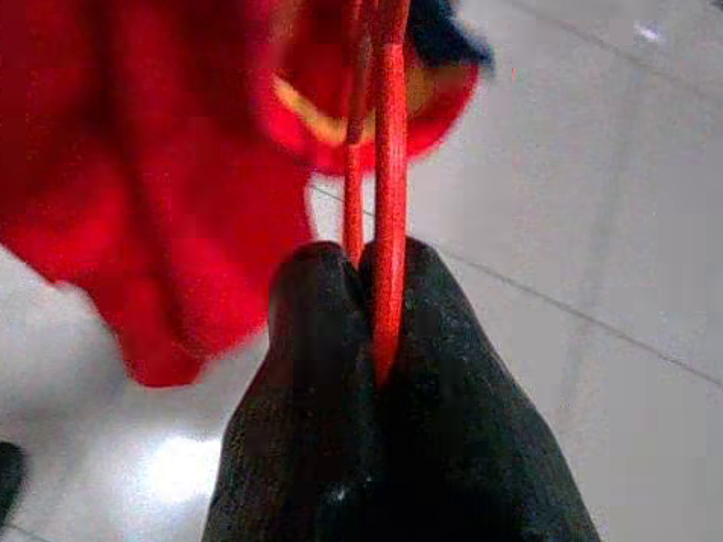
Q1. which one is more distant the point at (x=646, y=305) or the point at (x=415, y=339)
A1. The point at (x=646, y=305).

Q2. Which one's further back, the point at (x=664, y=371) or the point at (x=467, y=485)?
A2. The point at (x=664, y=371).

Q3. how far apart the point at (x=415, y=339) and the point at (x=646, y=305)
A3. 94.3 cm.

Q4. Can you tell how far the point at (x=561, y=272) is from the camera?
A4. 90.6 cm.

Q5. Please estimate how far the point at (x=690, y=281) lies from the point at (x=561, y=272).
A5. 20.5 cm.

